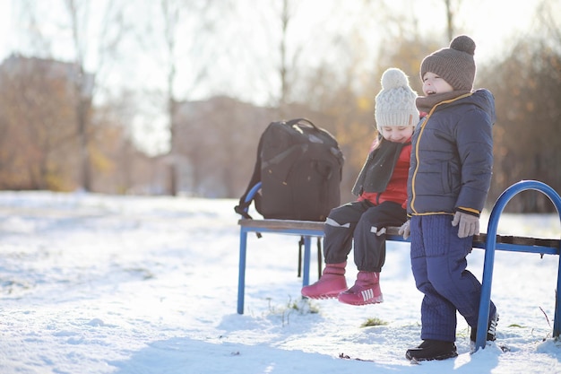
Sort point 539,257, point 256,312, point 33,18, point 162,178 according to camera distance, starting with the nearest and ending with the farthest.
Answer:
point 256,312
point 539,257
point 33,18
point 162,178

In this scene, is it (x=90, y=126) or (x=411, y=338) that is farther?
(x=90, y=126)

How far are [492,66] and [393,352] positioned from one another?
17476 mm

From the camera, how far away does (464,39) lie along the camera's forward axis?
3.25m

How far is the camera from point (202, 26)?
24.1 meters

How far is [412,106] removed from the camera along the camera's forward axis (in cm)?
379

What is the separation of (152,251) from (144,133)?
2262cm

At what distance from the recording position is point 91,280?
591 centimetres

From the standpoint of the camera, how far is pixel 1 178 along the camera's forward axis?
101 ft

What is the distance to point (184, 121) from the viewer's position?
27.0 metres

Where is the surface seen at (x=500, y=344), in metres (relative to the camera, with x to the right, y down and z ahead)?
(1.15, 0.82, 3.23)

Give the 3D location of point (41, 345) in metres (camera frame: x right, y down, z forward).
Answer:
(-1.18, 0.78, 3.05)

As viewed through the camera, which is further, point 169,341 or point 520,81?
point 520,81

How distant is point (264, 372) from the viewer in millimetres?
2826

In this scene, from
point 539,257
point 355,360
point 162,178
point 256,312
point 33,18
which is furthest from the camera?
point 162,178

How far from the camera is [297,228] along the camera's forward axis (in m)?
4.18

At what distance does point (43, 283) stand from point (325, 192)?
2.87 m

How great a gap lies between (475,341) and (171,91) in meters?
23.4

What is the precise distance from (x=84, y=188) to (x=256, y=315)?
22434 mm

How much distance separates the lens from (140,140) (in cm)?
3666

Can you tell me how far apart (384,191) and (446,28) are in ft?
36.0

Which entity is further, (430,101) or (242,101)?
(242,101)

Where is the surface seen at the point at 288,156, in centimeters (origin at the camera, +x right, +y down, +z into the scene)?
(6, -22, 447)
